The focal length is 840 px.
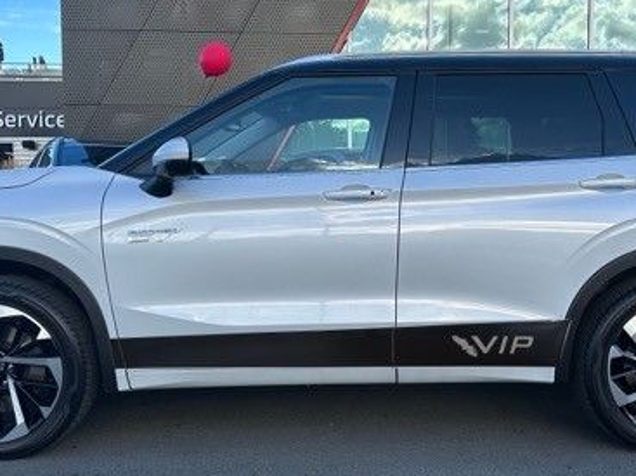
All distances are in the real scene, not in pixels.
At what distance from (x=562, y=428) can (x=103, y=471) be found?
2.37 meters

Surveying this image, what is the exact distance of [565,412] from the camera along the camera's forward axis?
472 cm

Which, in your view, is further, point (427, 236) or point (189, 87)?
point (189, 87)

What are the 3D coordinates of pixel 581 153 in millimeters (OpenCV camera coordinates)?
(1261, -406, 4012)

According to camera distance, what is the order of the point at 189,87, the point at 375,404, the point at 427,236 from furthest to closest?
the point at 189,87, the point at 375,404, the point at 427,236

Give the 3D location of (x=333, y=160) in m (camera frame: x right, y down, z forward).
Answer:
(0.08, -0.37, 4.01)

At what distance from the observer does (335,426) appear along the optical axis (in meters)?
4.51

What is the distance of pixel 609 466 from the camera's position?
3875mm

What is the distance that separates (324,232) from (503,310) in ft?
2.98

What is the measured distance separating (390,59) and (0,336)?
2285 mm

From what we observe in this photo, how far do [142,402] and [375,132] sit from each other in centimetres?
218

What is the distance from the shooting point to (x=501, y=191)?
3887 millimetres

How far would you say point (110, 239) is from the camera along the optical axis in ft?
12.6

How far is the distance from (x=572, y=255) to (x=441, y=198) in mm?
668

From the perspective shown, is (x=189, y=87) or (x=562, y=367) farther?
(x=189, y=87)

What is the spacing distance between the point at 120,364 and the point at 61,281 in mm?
470

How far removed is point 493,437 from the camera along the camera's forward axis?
431 centimetres

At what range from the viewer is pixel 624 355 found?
394 centimetres

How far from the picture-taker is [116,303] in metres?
3.89

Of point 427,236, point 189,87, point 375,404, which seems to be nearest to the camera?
point 427,236

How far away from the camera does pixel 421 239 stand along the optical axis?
151 inches

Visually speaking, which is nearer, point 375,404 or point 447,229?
point 447,229

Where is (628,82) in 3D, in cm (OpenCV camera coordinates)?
(153, -77, 413)
